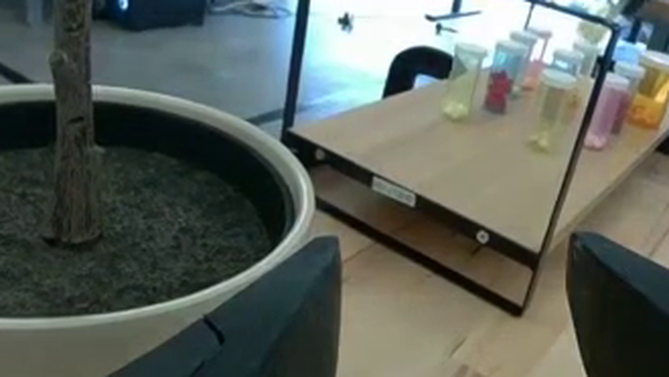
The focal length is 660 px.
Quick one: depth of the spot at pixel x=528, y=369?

~14.2 inches.

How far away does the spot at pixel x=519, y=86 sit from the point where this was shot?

~21.9 inches.

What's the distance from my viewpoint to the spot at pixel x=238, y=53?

~114.6 inches.

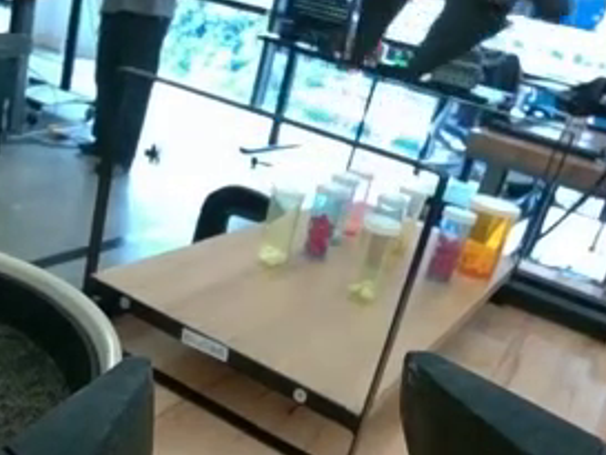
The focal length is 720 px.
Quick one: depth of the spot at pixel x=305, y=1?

~169.7 inches.

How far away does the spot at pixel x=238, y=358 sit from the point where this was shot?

~16.0 inches.

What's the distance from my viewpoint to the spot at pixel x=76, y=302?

~8.4 inches.

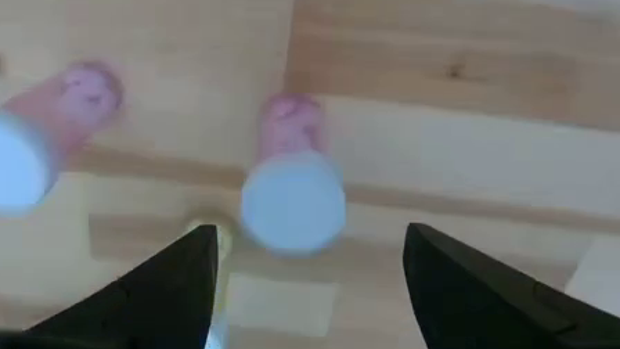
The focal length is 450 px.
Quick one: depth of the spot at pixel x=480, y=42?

~6.0 inches.

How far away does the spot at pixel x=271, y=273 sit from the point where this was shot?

~7.9 inches.

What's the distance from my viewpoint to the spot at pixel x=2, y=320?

~8.2 inches.

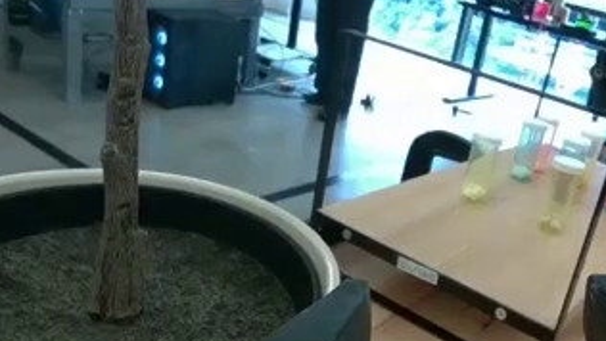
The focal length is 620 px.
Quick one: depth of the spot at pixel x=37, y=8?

~144.5 inches.

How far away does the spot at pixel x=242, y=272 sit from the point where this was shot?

~9.1 inches.

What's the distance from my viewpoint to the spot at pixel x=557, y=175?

~21.4 inches.

